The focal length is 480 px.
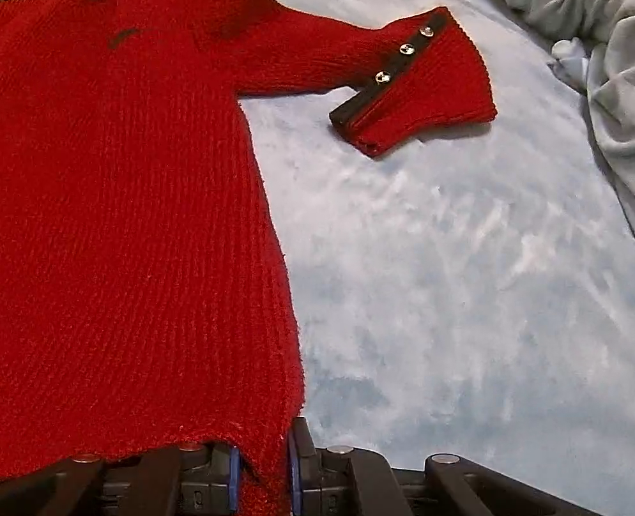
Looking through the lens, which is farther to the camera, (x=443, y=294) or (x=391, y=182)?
(x=391, y=182)

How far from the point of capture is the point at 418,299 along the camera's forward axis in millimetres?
312

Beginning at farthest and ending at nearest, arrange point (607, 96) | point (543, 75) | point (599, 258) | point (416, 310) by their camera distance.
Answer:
point (543, 75), point (607, 96), point (599, 258), point (416, 310)

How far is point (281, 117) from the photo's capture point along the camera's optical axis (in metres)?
0.407

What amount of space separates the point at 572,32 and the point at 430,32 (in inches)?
11.44

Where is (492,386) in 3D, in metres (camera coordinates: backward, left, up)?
(-0.282, -0.113, -0.078)

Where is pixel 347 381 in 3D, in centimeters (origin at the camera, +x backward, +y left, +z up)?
(-27.5, -1.9, -7.2)

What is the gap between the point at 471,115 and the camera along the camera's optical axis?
40.4 centimetres

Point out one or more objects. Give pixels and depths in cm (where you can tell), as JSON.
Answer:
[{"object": "pale blue plush blanket", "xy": [462, 282], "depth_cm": 32.4}, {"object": "bunched grey-blue duvet", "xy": [621, 14], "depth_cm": 39.8}, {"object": "red knit garment", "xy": [28, 218]}]

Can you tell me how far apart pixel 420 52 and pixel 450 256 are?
7.54 inches

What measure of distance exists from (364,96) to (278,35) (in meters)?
0.129

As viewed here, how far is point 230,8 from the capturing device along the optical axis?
1.445 feet

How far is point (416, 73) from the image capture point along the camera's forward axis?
39.3 cm

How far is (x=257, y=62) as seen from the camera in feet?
1.378

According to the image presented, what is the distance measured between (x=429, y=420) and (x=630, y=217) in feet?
0.984

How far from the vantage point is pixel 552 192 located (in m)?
0.393

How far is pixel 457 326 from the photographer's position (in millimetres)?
304

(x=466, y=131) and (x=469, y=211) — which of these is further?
(x=466, y=131)
